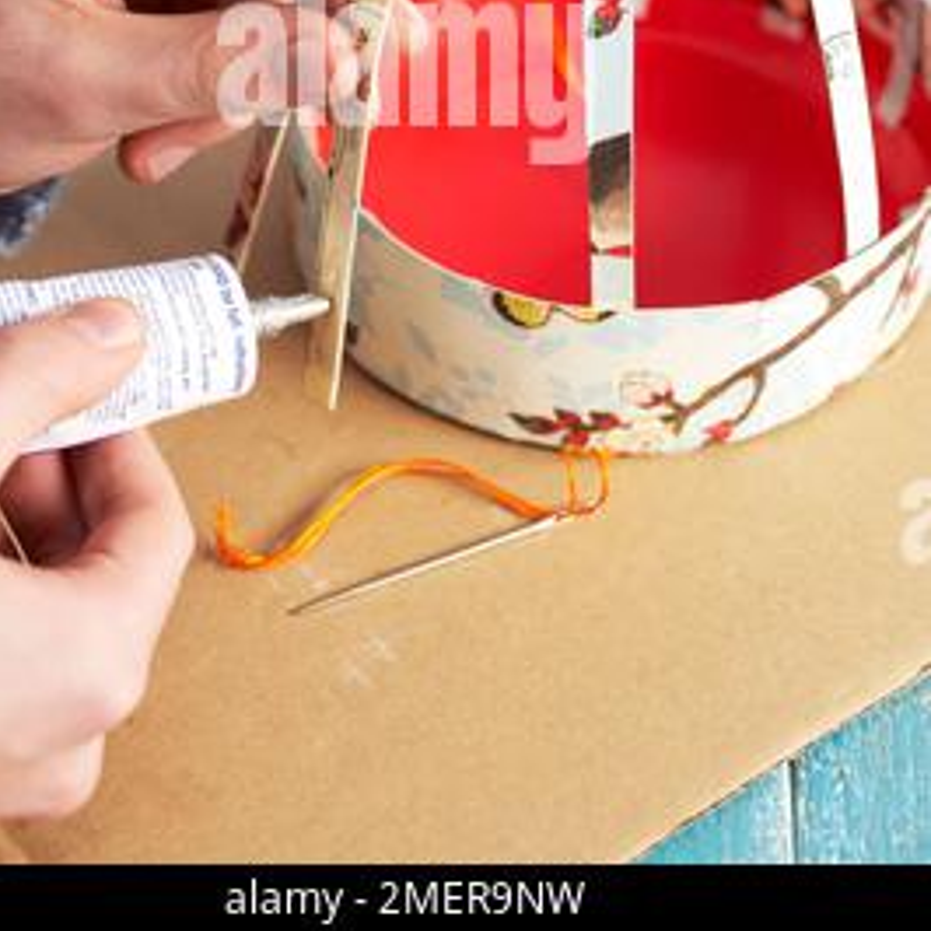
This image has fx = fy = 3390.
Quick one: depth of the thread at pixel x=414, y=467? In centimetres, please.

82.9 centimetres.

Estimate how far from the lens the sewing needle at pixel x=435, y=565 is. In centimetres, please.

80.4 centimetres.

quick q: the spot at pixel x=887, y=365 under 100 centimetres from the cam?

Yes.

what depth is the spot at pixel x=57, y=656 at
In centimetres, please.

69.2 centimetres.

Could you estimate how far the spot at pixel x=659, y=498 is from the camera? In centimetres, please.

82.2 centimetres.

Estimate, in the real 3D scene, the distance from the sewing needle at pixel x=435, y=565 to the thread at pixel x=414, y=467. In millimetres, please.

33 millimetres.

